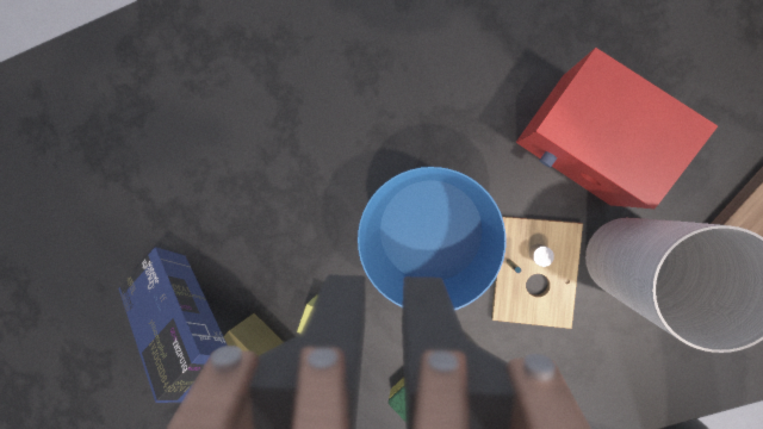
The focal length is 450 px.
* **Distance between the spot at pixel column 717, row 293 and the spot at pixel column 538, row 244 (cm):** 13 centimetres
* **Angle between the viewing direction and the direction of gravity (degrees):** 7 degrees
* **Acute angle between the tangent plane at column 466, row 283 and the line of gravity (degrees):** 6 degrees
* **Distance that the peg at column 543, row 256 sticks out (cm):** 2 centimetres
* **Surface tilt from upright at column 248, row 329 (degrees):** 0 degrees
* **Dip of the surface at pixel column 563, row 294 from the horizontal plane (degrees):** 0 degrees
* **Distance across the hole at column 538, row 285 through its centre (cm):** 2 centimetres
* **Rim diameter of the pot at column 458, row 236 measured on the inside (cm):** 11 centimetres
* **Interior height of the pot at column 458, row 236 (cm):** 8 centimetres
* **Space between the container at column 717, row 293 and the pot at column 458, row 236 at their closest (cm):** 9 centimetres
